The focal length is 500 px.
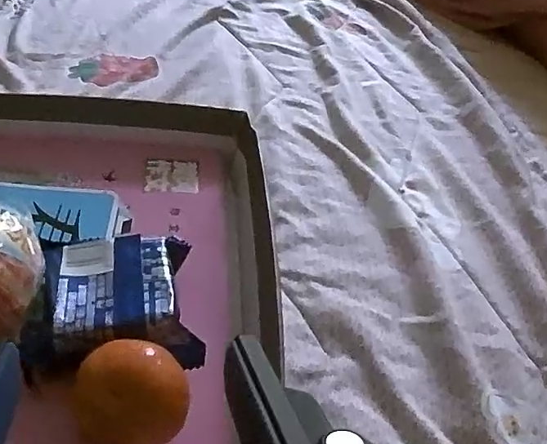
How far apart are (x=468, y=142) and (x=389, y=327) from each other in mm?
221

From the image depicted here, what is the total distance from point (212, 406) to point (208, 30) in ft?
1.25

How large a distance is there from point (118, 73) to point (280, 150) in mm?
153

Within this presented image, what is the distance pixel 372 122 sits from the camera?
0.38 meters

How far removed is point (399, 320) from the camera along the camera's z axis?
9.18 inches

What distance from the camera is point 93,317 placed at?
0.17 metres

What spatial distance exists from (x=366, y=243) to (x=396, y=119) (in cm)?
15.7

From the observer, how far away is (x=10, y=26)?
407 mm

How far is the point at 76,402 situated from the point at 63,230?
0.11 meters

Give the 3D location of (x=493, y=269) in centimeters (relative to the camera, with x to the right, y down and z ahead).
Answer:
(13.1, 2.7, 27.5)

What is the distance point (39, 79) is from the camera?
351mm

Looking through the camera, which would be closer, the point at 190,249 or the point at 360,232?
the point at 190,249

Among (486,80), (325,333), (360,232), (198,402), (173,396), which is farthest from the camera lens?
(486,80)

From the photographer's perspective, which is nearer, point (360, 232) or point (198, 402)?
point (198, 402)

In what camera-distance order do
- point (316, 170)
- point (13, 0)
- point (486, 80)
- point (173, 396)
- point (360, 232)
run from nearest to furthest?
point (173, 396) < point (360, 232) < point (316, 170) < point (13, 0) < point (486, 80)

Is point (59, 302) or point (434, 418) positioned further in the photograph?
point (434, 418)

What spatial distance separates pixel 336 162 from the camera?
12.93 inches

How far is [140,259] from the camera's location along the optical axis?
0.19 m

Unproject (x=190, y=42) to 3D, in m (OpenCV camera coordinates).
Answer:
(-0.069, -0.162, 0.431)

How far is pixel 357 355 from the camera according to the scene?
0.21 meters

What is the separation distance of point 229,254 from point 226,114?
0.10 m

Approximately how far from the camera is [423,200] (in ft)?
1.03

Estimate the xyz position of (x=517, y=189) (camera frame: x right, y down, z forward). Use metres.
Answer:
(0.183, -0.022, 0.339)
